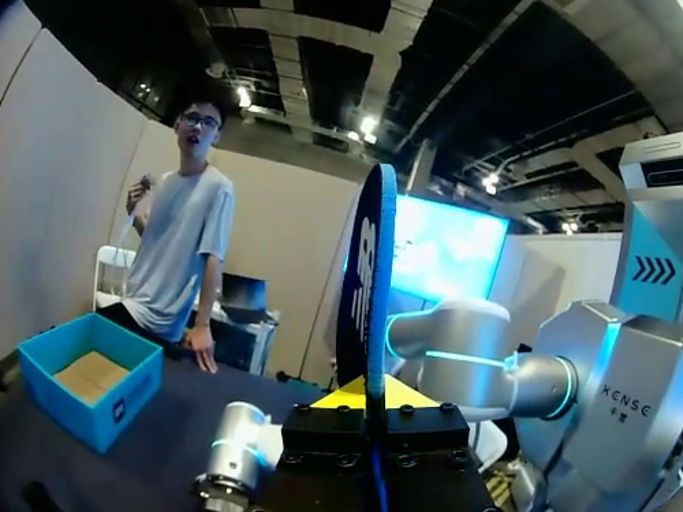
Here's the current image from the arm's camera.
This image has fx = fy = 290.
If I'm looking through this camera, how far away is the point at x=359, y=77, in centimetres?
434.8 centimetres.
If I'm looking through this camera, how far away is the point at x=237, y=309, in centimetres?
184.9 centimetres.
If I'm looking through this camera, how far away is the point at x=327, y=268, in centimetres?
237.3 centimetres.
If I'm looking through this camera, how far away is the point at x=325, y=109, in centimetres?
567.9 centimetres.
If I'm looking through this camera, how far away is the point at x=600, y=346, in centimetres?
32.5 centimetres.
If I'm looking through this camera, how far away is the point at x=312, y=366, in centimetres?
235.5 centimetres.
